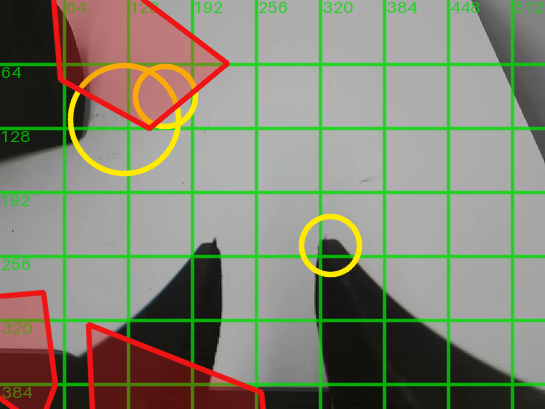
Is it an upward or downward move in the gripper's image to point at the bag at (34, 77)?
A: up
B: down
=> A: up
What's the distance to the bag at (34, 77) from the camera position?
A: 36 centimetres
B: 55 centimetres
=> A: 36 centimetres
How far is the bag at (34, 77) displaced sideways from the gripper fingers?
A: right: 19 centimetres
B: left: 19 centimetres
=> B: left: 19 centimetres
